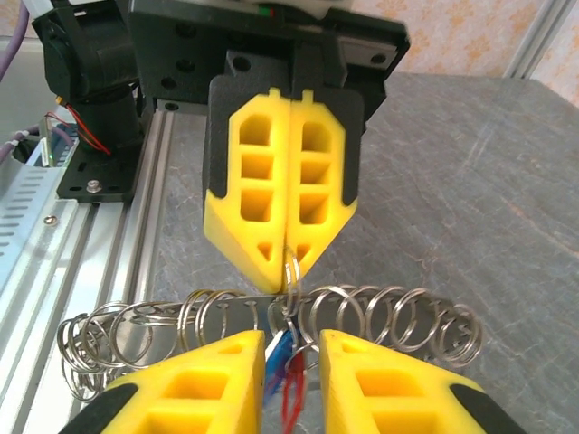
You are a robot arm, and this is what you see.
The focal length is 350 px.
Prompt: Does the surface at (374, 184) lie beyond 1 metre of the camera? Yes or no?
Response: No.

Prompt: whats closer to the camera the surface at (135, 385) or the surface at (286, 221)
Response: The surface at (135, 385).

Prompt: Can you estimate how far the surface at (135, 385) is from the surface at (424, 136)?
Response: 0.517 metres.

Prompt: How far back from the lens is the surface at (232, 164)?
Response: 0.109 metres.

